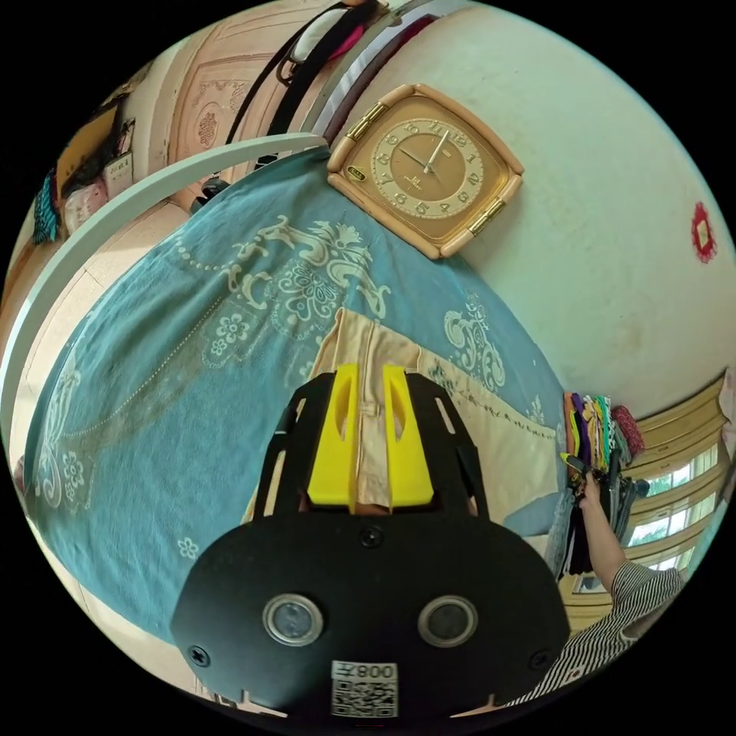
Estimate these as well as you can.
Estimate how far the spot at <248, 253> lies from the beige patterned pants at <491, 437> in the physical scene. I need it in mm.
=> 504 millimeters
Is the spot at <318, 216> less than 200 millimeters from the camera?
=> No
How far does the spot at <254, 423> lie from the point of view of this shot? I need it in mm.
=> 191 millimeters
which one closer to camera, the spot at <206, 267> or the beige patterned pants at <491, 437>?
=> The spot at <206, 267>
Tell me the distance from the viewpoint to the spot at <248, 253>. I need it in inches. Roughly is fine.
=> 9 inches
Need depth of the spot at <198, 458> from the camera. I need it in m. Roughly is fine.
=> 0.15 meters
